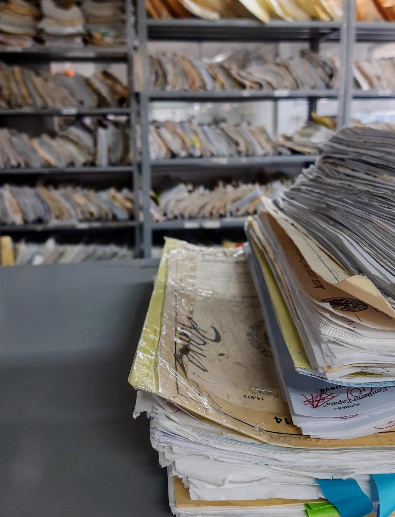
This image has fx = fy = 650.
Q1. Work out how long the metal shelf at pixel (241, 30) is. I need it in cm.
A1. Around 88 cm long.

Q2. Tell me how far into the scene the metal shelf at pixel (241, 30) sits, measured from the camera. I need it in cm.
A2. 301 cm or so.

